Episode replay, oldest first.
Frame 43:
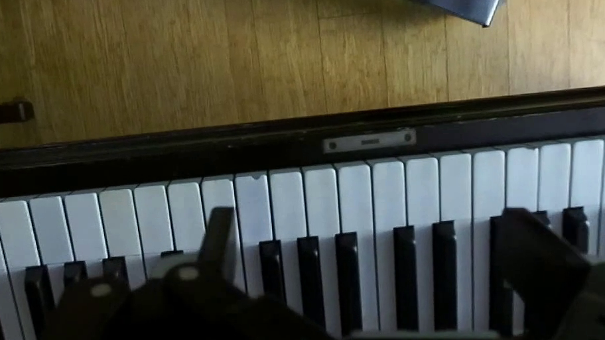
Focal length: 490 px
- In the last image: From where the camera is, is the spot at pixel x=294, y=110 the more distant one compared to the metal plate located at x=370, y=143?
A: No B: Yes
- B
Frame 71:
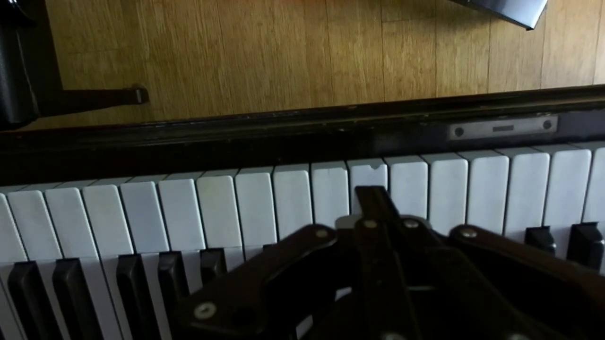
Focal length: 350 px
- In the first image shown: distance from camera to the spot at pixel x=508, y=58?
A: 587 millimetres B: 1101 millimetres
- B
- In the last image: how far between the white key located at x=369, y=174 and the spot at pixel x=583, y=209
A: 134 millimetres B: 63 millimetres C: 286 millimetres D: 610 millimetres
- A
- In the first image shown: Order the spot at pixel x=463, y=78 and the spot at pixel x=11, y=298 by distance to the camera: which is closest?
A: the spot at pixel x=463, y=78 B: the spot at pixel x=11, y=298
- B
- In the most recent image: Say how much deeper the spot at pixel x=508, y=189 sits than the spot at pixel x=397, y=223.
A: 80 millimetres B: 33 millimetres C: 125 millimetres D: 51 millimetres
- A
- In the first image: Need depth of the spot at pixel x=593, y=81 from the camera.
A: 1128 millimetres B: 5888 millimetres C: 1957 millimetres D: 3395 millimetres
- A
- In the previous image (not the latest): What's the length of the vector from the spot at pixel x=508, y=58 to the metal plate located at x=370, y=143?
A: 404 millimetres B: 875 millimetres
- B
